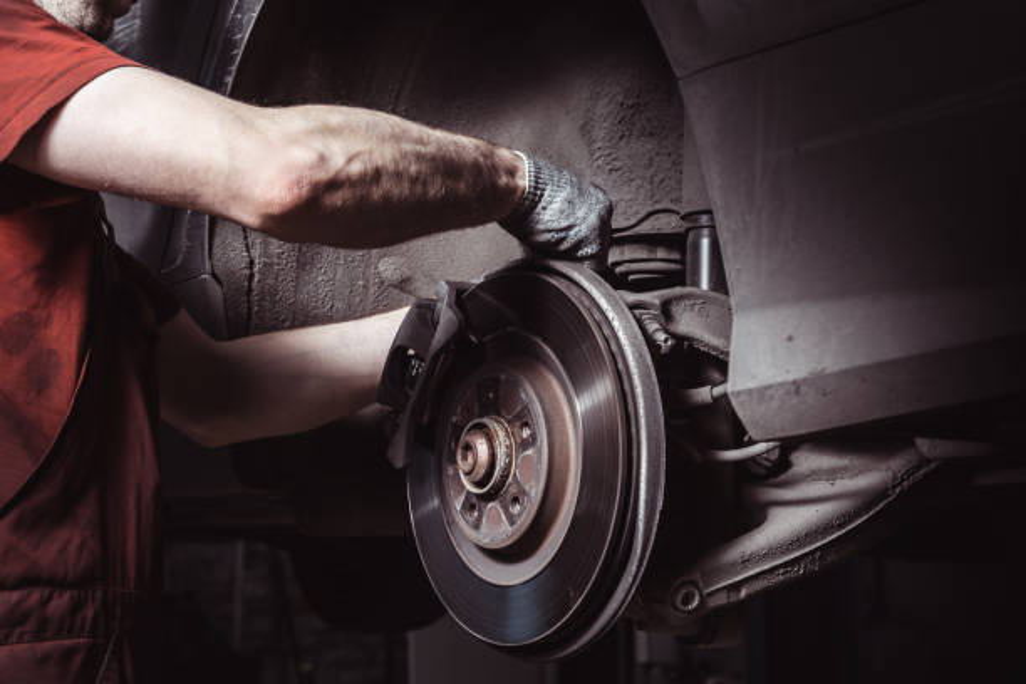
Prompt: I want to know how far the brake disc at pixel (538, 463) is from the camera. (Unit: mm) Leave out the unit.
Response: 1169

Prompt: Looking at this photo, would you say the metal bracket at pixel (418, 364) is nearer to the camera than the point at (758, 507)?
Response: No

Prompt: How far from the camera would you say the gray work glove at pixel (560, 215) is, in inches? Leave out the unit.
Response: 47.3

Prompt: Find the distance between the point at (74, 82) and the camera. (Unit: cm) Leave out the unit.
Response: 106.4

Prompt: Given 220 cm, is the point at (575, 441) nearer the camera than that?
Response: Yes

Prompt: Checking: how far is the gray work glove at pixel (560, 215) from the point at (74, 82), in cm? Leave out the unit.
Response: 39.0

